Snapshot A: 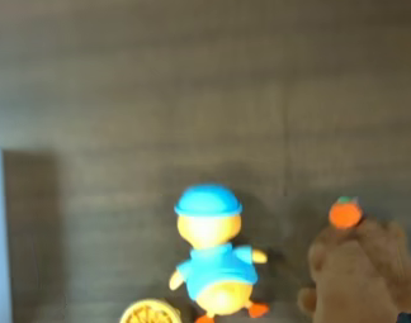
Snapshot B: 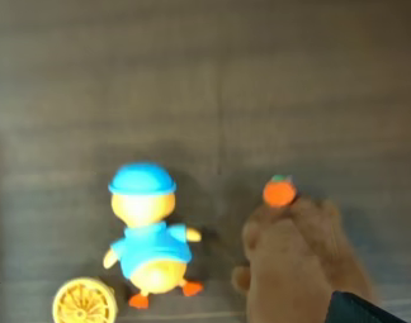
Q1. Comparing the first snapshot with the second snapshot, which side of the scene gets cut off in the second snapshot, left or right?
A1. left

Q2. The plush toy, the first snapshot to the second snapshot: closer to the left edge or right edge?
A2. left edge

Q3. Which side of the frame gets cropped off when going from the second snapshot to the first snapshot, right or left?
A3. right

